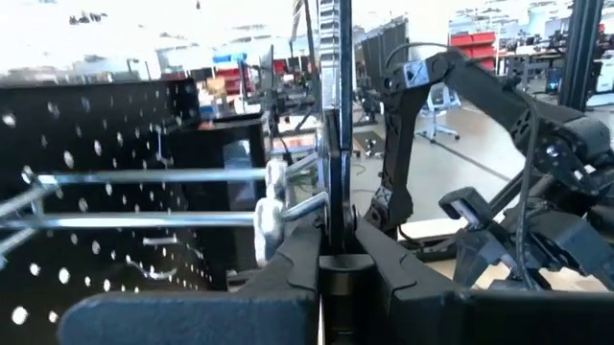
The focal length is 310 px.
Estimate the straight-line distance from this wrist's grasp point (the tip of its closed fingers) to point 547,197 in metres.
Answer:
0.35

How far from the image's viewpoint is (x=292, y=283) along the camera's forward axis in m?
0.06

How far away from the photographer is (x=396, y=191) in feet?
2.00

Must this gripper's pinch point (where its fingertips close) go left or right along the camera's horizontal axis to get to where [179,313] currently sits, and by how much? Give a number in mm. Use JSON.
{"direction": "left", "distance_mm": 25}

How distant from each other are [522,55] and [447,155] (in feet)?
6.15

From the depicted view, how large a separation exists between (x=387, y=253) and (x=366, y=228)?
0.02 m

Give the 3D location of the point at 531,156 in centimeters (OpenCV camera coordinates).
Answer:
(25.1, -2.1, 34.8)

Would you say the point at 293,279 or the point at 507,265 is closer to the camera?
the point at 293,279

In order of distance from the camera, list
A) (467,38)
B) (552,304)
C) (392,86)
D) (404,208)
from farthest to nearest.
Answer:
(467,38) → (404,208) → (392,86) → (552,304)

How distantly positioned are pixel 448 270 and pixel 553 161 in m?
0.37

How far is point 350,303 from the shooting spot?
69 mm

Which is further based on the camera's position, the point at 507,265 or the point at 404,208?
the point at 404,208

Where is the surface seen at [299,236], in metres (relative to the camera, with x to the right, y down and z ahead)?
(-0.003, 0.017, 0.085)

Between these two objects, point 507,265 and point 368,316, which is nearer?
point 368,316

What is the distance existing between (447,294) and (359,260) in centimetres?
3.1

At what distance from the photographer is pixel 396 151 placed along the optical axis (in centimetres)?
57.6

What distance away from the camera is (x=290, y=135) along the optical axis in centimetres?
211.4

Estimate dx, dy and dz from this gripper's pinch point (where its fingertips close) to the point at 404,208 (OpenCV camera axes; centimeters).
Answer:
(18.2, 4.8, 51.8)

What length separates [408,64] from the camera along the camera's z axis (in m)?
0.50

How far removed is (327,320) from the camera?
0.07 metres

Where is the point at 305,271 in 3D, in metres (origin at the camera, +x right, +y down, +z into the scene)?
(-0.001, 0.020, 0.065)

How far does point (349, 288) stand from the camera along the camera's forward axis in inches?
2.70

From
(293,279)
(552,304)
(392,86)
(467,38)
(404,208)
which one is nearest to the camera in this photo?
(552,304)

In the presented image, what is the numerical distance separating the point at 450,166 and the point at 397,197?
130.33 inches

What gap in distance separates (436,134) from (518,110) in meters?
4.65

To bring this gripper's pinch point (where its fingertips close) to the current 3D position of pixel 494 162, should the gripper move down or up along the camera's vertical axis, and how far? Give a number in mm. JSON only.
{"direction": "up", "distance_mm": 163}

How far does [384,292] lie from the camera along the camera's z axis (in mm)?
63
